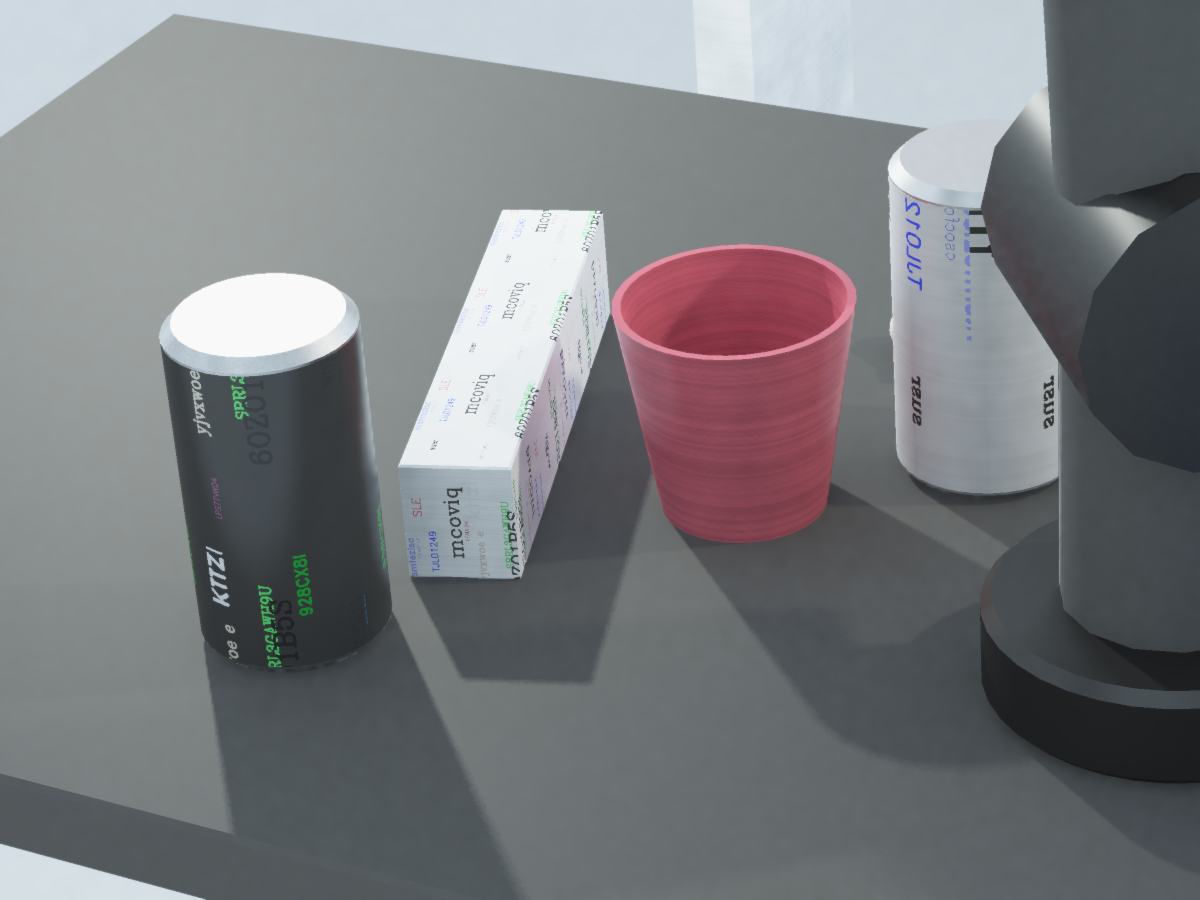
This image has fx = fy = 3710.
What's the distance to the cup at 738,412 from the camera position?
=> 4.2 feet
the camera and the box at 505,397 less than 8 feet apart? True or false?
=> true
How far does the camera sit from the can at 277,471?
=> 4.0 feet
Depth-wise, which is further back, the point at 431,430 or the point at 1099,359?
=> the point at 431,430
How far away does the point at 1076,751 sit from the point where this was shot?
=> 3.8 feet
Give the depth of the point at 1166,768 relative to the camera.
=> 3.8 feet
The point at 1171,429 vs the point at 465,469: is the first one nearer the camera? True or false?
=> true
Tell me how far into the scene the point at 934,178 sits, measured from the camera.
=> 4.2 feet
